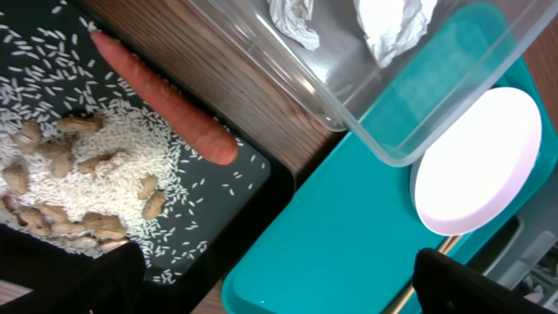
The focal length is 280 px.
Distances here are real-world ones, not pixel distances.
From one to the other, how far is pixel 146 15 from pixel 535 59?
16.47 inches

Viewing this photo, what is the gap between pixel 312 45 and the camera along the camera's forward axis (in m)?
0.229

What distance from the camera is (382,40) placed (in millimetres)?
238

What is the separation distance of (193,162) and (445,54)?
26.6 cm

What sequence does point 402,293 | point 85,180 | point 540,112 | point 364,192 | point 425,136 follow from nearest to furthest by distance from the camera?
point 425,136 → point 85,180 → point 364,192 → point 540,112 → point 402,293

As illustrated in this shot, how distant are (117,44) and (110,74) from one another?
0.079 ft

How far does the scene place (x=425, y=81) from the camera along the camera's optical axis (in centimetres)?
28.6

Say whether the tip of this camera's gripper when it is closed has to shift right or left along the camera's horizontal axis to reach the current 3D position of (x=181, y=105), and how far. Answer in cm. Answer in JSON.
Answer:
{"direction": "left", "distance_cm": 7.2}

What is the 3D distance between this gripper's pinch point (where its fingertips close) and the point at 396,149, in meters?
0.129

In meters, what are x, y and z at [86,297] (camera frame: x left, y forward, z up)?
(0.047, 0.069, -0.034)

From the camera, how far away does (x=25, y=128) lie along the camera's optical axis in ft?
0.637

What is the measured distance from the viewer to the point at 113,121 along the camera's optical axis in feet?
0.698

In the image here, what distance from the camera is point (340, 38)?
0.247 meters

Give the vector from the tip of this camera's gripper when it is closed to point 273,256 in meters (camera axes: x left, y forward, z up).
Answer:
(0.006, 0.215, -0.075)

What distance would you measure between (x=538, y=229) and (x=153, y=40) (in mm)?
500

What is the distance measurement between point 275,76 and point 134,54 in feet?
0.356

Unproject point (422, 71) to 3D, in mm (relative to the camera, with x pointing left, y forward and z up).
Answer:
(-141, 279, 86)

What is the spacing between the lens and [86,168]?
0.692ft

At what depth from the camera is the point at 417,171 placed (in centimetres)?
30.6

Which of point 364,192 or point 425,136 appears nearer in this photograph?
point 425,136

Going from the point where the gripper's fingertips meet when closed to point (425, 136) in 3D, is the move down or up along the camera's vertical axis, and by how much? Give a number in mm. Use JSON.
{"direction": "up", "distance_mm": 48}

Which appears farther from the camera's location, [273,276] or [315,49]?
[273,276]

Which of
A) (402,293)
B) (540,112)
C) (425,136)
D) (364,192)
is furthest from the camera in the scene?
(402,293)

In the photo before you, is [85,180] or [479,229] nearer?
[85,180]

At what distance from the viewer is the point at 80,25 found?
0.618ft

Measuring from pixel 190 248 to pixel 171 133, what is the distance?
0.116 m

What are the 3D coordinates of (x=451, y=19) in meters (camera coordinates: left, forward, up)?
(-0.159, 0.261, 0.128)
